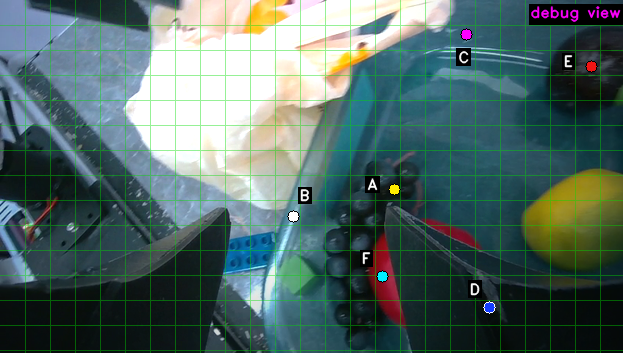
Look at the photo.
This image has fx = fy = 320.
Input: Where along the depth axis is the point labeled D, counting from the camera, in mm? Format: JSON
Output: {"result_mm": 63}
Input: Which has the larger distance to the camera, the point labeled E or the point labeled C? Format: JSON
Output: {"result": "point labeled C"}
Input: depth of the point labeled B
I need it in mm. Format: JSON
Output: {"result_mm": 218}
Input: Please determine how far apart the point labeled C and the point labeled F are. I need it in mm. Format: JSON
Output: {"result_mm": 275}
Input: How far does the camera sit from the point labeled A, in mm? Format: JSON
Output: {"result_mm": 241}
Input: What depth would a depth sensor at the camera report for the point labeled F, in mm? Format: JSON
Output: {"result_mm": 217}
